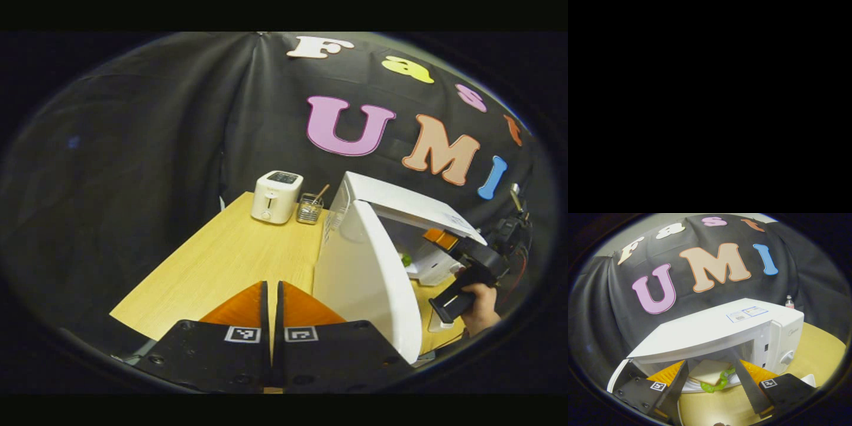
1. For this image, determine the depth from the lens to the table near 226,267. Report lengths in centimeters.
38.7
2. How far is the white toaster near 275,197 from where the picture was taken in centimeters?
52.6
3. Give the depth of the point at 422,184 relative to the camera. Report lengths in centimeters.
59.5
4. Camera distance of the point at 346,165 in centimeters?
66.5
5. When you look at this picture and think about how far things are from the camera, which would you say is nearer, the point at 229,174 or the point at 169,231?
point at 169,231
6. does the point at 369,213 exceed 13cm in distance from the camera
yes
